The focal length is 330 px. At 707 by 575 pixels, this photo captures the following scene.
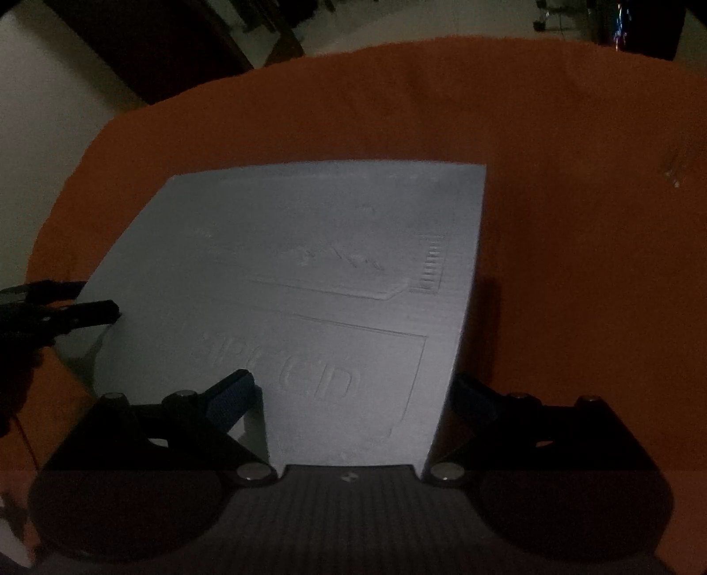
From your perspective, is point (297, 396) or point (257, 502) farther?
point (297, 396)

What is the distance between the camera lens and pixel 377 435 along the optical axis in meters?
0.108

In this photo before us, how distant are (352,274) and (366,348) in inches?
1.53

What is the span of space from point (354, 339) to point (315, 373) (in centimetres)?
2.1

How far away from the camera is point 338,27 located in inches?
71.90

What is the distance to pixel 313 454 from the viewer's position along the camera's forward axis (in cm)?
10.9

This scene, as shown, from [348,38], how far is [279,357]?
2.425 meters

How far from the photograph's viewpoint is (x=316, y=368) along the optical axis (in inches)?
5.05

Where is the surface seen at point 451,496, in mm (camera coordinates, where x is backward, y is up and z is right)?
(-49, -34, 16)

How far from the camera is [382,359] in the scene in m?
0.124

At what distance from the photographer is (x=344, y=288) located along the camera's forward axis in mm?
148

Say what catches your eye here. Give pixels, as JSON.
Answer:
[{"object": "flat pale grey embossed slab", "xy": [309, 248]}]

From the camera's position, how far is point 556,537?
1.32 inches

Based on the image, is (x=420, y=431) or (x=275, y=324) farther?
(x=275, y=324)

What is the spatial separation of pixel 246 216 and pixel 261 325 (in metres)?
0.090

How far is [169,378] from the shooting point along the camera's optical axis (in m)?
0.141

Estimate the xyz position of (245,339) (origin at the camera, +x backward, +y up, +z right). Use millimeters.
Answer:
(-144, -17, -52)

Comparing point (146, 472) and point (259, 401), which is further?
point (259, 401)
